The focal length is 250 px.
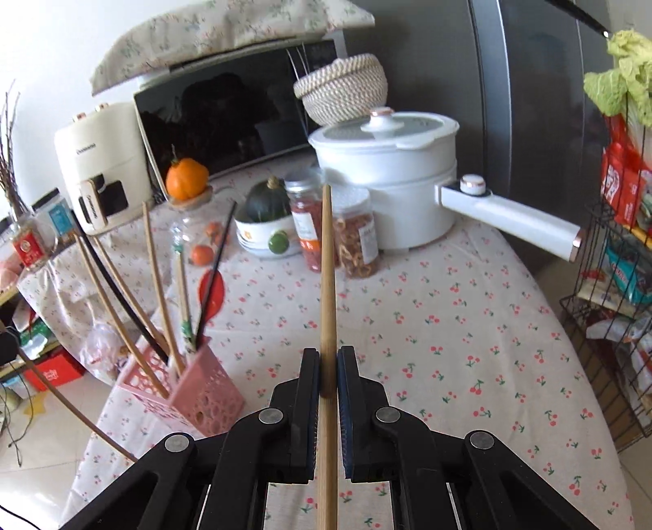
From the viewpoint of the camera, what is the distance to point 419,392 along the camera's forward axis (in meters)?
0.276

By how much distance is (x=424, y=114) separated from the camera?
46.6cm

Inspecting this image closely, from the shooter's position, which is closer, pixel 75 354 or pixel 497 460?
pixel 497 460

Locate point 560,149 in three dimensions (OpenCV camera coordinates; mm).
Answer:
(607, -323, 555)

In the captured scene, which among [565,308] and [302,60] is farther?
[302,60]

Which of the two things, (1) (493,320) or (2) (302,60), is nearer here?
(1) (493,320)

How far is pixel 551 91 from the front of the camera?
0.447m

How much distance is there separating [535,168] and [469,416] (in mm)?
584

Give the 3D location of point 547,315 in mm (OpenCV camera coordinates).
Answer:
(277, 52, 303)

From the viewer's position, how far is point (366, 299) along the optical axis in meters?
0.401

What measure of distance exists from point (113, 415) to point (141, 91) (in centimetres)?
58.3

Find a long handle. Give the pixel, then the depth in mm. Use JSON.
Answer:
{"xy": [519, 218], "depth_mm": 304}

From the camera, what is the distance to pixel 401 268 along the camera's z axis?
43.7 centimetres

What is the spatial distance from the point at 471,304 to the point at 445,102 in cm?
49.1

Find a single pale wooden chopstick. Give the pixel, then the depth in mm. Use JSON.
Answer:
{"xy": [328, 285], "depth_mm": 153}

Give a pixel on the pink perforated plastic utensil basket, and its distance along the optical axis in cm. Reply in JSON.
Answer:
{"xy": [196, 391], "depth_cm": 22.9}

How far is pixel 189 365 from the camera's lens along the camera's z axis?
0.746 ft

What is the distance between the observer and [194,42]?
0.416m

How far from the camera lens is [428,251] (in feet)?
1.497

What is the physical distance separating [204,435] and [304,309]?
218 mm
